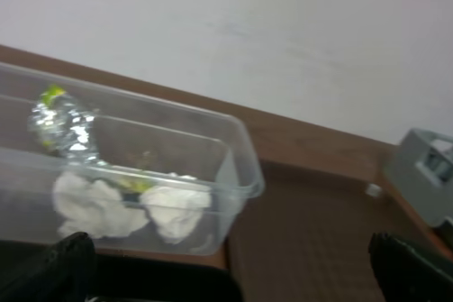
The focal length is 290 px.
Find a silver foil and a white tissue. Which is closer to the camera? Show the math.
Silver foil: pixel (59, 121), depth ≈ 26.7 cm
White tissue: pixel (87, 202), depth ≈ 22.9 cm
Depths: 22.9 < 26.7
Closer: white tissue
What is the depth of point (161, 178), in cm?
21.7
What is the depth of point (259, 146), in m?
0.511
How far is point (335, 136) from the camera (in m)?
0.664
